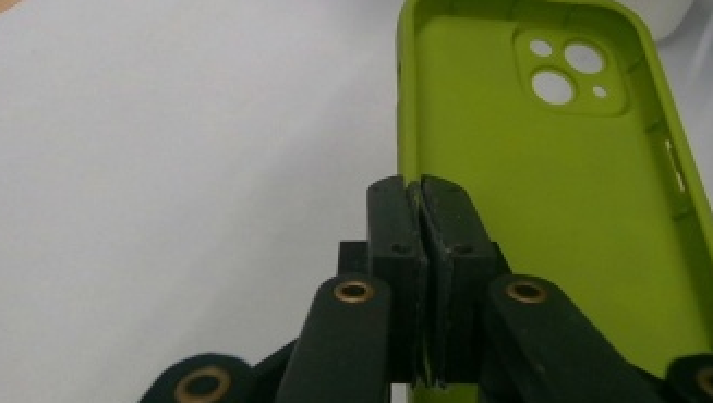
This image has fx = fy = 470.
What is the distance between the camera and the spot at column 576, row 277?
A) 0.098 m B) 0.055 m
A

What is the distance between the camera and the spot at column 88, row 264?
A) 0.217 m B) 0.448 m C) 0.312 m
A

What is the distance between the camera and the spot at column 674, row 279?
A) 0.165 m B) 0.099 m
B

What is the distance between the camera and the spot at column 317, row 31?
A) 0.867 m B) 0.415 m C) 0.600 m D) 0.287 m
D

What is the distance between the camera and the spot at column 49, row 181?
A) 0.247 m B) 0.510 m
A

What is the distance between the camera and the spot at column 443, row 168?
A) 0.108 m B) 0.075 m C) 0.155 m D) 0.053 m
A

